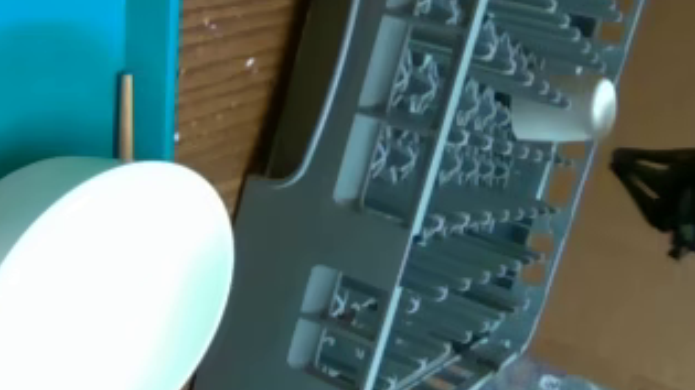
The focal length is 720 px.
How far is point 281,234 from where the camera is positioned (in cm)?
39.7

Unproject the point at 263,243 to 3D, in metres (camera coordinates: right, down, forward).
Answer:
(-0.046, 0.027, 0.402)

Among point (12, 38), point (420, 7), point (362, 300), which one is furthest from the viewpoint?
point (362, 300)

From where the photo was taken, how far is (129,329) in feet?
0.971

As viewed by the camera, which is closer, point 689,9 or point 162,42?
point 162,42

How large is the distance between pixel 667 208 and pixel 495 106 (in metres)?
0.191

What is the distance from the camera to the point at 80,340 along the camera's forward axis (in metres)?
0.279

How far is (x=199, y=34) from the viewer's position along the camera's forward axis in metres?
0.341

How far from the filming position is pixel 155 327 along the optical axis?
0.304 metres

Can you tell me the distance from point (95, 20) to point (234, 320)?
7.50 inches

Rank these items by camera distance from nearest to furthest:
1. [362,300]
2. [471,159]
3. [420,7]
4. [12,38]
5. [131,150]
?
1. [12,38]
2. [131,150]
3. [420,7]
4. [362,300]
5. [471,159]

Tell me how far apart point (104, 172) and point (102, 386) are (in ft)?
0.309

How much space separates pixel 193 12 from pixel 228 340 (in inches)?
7.28

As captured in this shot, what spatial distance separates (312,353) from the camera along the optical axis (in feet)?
1.312

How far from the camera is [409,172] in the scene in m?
0.370

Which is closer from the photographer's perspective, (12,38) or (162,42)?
(12,38)

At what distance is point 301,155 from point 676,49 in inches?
24.31

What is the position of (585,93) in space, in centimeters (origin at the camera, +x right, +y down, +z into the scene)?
(18.0, -7.6, 53.0)

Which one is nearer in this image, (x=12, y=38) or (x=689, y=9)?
(x=12, y=38)

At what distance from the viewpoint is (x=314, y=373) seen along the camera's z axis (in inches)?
15.49

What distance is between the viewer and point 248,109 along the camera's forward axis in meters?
0.389

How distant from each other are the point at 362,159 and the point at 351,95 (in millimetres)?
33

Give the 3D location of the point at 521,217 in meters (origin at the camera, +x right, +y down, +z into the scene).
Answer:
(0.155, 0.020, 0.627)
